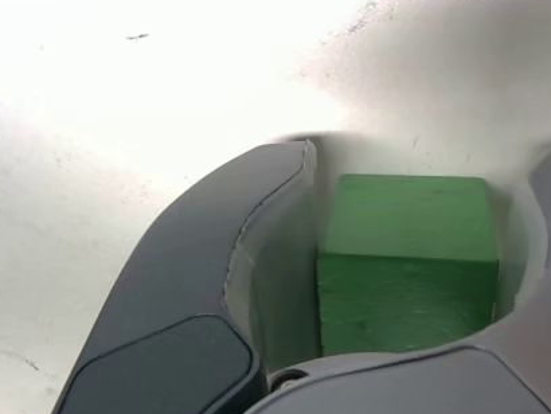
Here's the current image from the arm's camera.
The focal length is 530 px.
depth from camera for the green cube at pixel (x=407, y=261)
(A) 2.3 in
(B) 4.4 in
(B)
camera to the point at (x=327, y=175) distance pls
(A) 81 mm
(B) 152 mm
(B)
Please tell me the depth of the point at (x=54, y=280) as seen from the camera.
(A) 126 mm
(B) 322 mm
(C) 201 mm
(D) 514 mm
(C)
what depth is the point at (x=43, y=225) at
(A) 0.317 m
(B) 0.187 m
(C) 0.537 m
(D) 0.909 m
(B)
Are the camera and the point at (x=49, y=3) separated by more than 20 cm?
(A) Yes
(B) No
(B)
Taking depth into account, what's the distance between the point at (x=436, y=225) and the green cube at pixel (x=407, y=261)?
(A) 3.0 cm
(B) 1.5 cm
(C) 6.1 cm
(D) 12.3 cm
(B)
